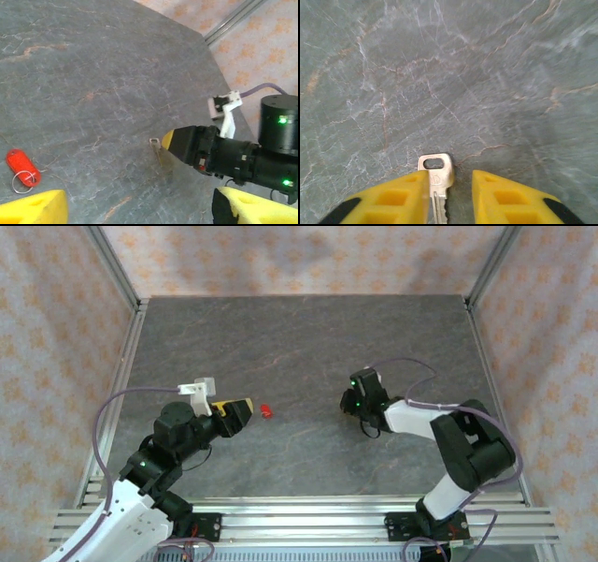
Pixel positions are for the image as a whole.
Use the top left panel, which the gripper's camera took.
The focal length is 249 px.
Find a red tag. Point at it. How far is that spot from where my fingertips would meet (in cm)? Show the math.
Where the fingertips would meet: pixel (139, 200), depth ≈ 9.4 cm
Red tag: pixel (20, 162), depth ≈ 27.9 cm
Ahead = object depth − fingertip depth = 27.9 − 9.4 = 18.5 cm
Right of the fingertips ≈ -13.2 cm
Down from the fingertips ≈ 2.6 cm
Total distance = √(ahead² + right² + down²) = √(18.5² + (-13.2)² + 2.6²) = 22.9 cm
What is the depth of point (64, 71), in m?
0.394
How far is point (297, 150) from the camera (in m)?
0.288
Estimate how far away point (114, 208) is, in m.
0.329
